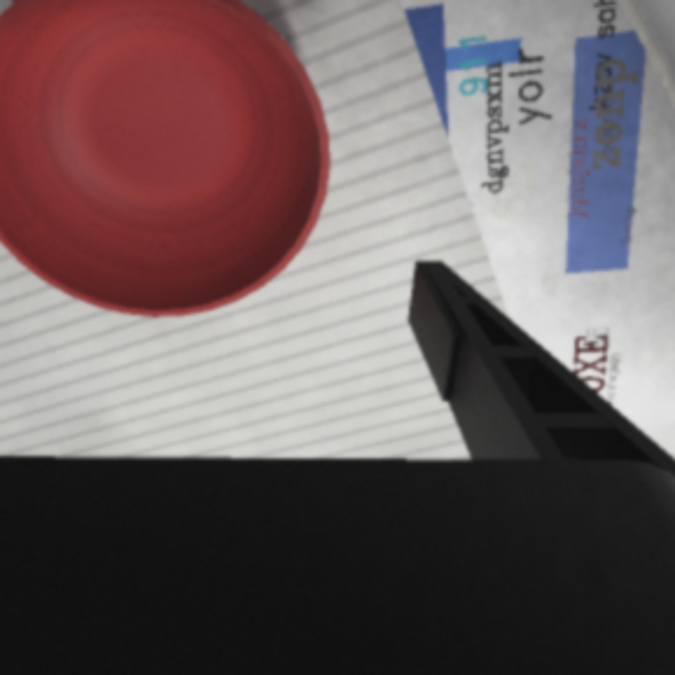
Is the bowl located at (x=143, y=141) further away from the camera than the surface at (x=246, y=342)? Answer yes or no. No
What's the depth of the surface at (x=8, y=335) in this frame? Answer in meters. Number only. 0.34
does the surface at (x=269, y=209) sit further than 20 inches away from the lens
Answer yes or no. No
